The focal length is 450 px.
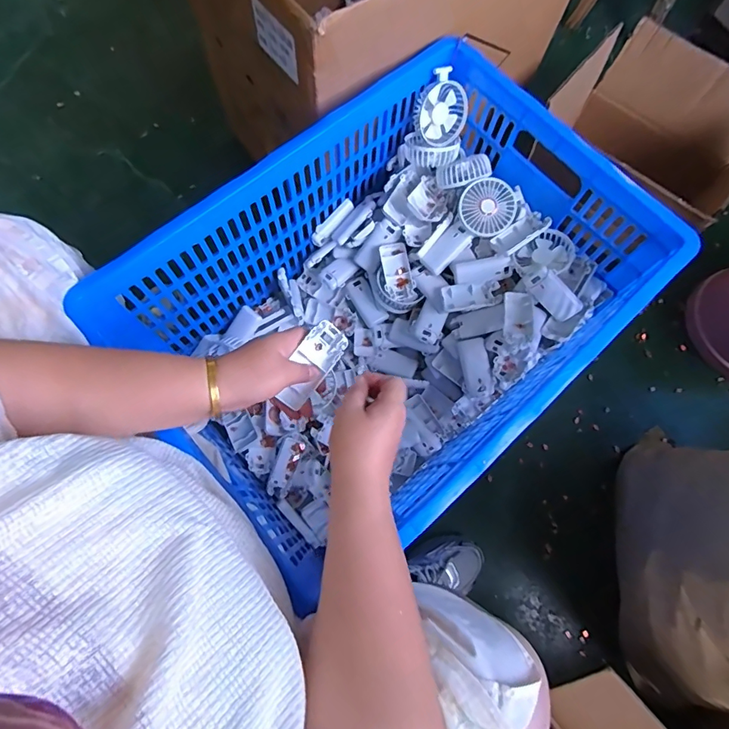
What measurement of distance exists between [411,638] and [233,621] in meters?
0.14

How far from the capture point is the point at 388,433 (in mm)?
407

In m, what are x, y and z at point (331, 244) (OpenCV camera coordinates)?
(-0.059, -0.213, 0.792)

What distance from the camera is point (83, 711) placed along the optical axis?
213mm

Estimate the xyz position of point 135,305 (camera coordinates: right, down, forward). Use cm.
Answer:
(-30.3, -7.8, 59.4)

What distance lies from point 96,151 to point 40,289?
68.9 cm

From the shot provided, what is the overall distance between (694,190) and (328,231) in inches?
29.85

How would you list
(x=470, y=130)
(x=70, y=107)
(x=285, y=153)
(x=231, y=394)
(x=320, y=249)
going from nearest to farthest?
(x=231, y=394), (x=285, y=153), (x=470, y=130), (x=320, y=249), (x=70, y=107)

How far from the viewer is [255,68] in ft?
2.39

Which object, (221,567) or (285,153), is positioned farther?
(285,153)

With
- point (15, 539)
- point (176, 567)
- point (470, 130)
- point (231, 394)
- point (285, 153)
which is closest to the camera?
point (15, 539)

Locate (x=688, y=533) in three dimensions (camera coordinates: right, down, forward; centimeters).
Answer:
(43.0, 22.4, 59.6)

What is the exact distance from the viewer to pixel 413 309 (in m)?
0.76

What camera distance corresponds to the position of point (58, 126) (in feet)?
3.38

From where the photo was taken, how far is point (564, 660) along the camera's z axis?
760mm

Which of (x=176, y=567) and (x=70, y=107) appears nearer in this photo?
(x=176, y=567)

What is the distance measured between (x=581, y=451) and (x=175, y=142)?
43.05 inches

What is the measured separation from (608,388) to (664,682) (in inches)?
18.95

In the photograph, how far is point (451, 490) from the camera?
0.47 m

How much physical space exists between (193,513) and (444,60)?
0.67m

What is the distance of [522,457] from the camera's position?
848mm

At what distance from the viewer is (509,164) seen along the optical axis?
69.7 centimetres

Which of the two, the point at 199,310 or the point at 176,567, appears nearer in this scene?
the point at 176,567
